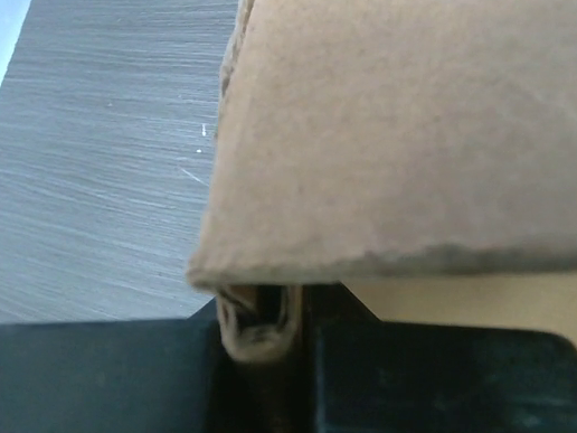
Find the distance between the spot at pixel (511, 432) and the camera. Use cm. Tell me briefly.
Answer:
It's about 3.0 cm away.
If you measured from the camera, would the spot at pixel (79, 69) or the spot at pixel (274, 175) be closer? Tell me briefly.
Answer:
The spot at pixel (274, 175) sits closer.
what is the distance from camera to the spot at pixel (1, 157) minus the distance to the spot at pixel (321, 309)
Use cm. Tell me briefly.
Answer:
By about 31.7 cm.
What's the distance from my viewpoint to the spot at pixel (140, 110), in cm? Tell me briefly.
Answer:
It's about 36.6 cm away.
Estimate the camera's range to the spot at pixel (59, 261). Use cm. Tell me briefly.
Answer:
About 36.2 cm from the camera.
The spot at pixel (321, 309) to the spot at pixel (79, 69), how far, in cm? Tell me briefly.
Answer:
approx 39.7 cm
